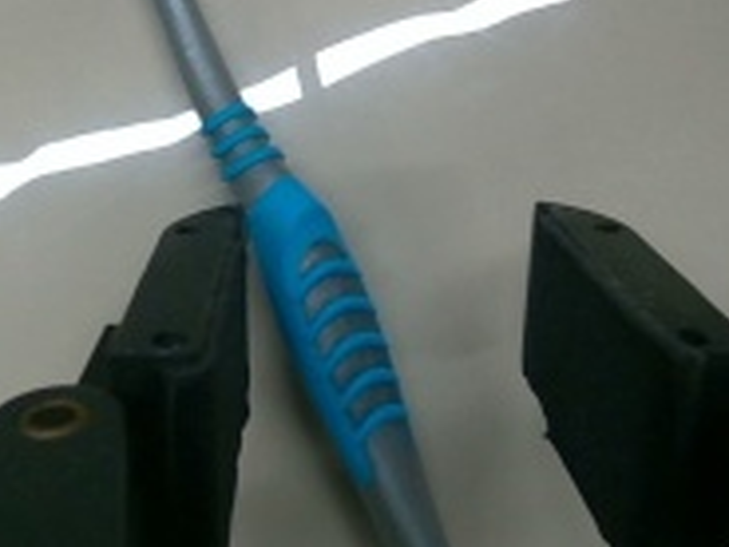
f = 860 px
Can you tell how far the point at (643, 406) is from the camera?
I'd say 75 mm.
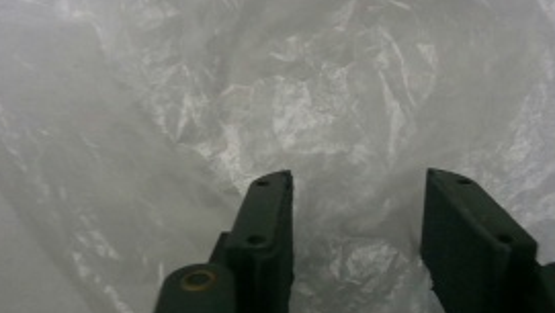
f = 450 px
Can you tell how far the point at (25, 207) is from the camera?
I'd say 128 mm.
